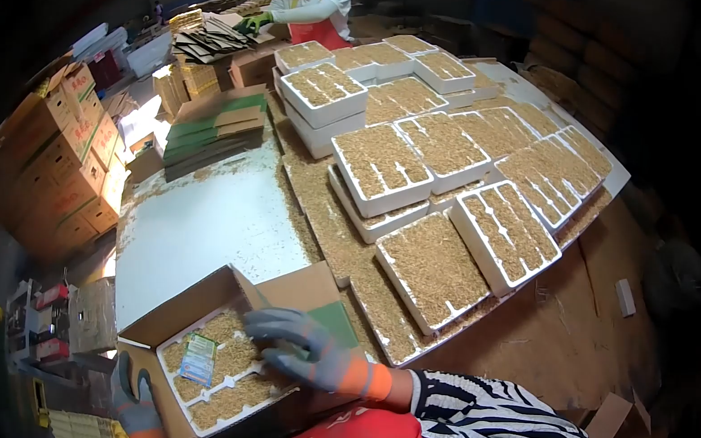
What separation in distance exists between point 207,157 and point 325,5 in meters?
0.841

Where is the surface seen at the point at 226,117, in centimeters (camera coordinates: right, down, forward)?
(-48.9, -39.6, 95.9)

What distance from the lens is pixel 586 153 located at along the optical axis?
0.702 meters

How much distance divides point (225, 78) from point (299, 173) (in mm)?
3176

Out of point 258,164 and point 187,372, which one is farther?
point 258,164

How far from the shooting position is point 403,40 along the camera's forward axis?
1222mm

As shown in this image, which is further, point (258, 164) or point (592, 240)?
point (592, 240)

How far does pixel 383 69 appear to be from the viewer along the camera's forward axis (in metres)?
1.034

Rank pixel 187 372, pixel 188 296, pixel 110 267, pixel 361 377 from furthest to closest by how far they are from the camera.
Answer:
pixel 110 267, pixel 188 296, pixel 187 372, pixel 361 377

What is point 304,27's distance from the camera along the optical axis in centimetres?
114.4

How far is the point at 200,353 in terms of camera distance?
377 mm

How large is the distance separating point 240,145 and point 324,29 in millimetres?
743

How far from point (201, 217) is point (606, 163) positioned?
4.955 feet

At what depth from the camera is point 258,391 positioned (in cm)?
36.0

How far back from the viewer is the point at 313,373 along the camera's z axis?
10.55 inches

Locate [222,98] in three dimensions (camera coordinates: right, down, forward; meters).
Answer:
(-0.596, -0.553, 1.091)

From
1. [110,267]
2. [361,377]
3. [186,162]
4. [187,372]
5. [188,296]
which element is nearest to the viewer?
[361,377]

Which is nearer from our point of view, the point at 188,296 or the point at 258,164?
the point at 188,296

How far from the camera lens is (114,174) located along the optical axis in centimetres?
189.0

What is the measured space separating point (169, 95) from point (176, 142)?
127.17 inches

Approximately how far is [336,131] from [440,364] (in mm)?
1196

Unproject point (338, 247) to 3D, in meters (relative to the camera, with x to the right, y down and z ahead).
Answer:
(-0.030, 0.074, 0.706)

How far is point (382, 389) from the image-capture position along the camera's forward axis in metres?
0.288
